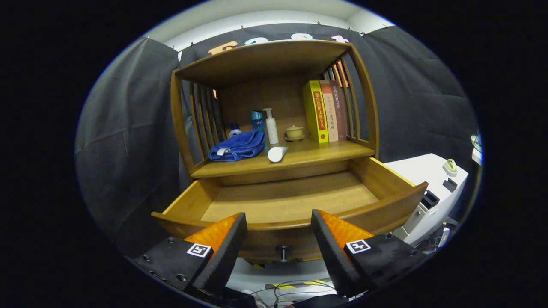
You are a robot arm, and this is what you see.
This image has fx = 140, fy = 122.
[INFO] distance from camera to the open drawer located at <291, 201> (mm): 391
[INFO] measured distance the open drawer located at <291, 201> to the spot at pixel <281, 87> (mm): 579
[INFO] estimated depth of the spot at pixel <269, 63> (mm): 383
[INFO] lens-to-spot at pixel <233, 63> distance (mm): 333
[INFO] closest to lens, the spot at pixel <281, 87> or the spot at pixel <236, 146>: spot at pixel <236, 146>
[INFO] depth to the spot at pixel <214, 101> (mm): 567
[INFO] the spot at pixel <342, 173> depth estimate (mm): 489
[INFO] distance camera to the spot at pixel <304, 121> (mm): 652
